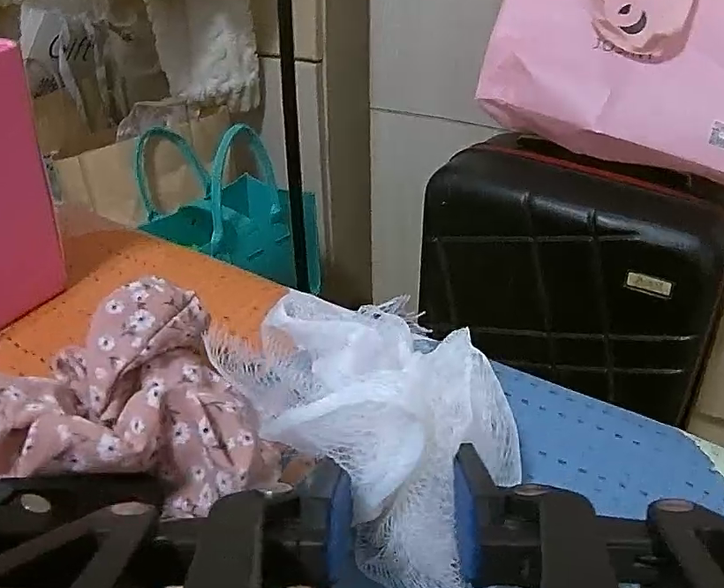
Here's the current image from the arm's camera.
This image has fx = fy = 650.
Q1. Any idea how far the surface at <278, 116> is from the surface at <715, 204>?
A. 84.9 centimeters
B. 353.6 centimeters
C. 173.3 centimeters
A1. A

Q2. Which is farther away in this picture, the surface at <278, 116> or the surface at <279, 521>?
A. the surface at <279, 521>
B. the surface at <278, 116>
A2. B

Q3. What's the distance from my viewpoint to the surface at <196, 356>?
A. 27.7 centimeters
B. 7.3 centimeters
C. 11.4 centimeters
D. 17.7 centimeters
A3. D

